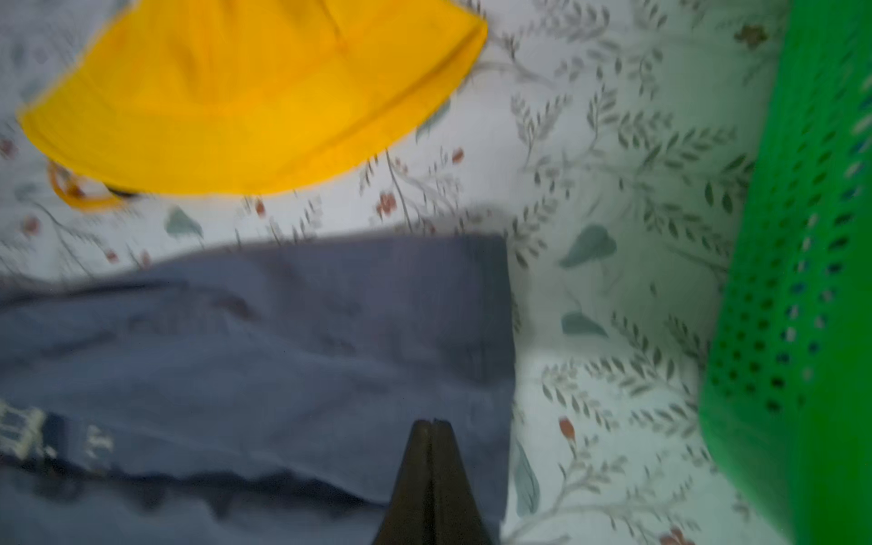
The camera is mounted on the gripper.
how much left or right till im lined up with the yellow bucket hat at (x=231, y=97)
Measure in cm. left by 13.1 cm
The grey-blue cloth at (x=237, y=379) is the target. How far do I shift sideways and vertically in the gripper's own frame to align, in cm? left by 10.5 cm, then down by 3.5 cm
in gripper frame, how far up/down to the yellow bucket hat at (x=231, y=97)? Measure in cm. up by 9.2 cm
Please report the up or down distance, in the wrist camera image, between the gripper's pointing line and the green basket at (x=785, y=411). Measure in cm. up by 1.2 cm
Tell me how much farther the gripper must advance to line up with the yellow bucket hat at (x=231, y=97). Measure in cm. 15.7 cm
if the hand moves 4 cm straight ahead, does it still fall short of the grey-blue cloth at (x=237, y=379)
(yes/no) yes
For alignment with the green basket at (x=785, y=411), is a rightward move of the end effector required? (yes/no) yes
